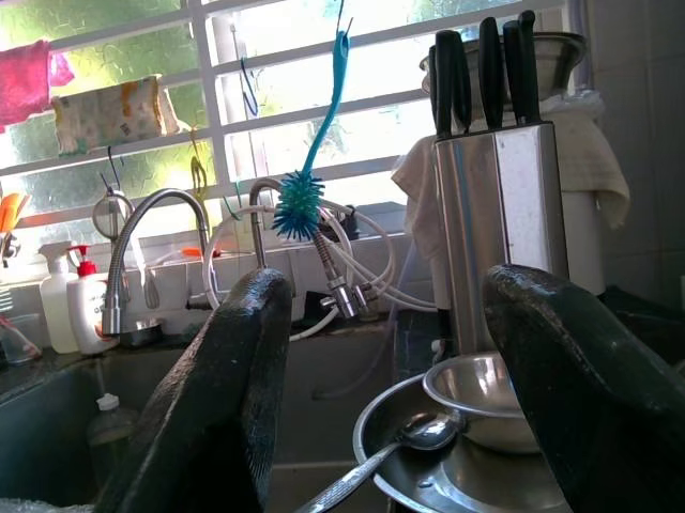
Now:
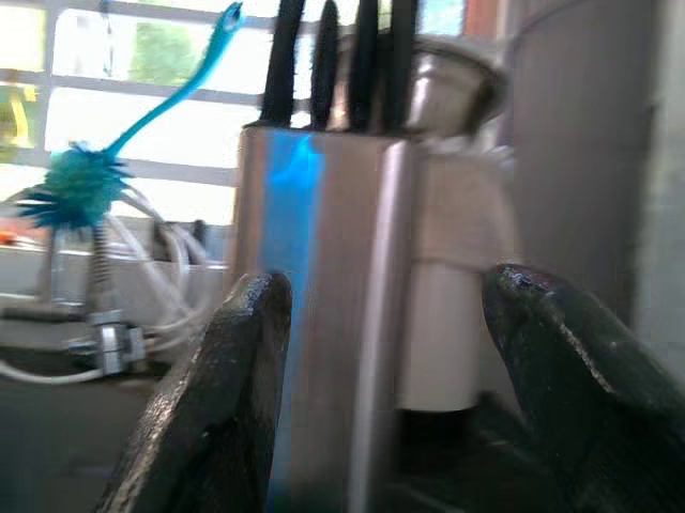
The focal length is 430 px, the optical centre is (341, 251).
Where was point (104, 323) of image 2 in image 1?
[338, 286]
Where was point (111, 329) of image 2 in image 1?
[343, 289]
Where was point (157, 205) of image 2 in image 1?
hidden
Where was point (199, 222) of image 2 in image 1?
[351, 207]
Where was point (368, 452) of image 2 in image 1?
hidden
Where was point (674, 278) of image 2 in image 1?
out of view
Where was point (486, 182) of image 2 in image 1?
[583, 123]
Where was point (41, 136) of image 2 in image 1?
[223, 173]
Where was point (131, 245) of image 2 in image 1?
hidden
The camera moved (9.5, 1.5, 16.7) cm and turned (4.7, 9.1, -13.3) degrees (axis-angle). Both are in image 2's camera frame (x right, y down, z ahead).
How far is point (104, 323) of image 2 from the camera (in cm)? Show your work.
In image 1: (338, 286)
Lens distortion: small
Without the rotation = (338, 286) rotated by (-4.7, -9.1, 13.3) degrees = (257, 313)
Disparity in x = 257 − 104 = 153 px
Pixels from centre = 257 − 341 = -84 px
Depth = (focal length × move right − pixels from centre × move ahead) ÷ disparity = (430 × 9.5 − (-84) × 16.7) ÷ 153 = (4085 − (-1402.8)) ÷ 153 = 5487.8 ÷ 153 = 35.9 cm
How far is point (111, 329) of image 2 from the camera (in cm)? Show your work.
In image 1: (343, 289)
Lens distortion: small
Without the rotation = (343, 289) rotated by (-4.7, -9.1, 13.3) degrees = (261, 317)
Disparity in x = 261 − 111 = 150 px
Pixels from centre = 261 − 341 = -80 px
Depth = (focal length × move right − pixels from centre × move ahead) ÷ disparity = (430 × 9.5 − (-80) × 16.7) ÷ 150 = (4085 − (-1336)) ÷ 150 = 5421 ÷ 150 = 36.1 cm
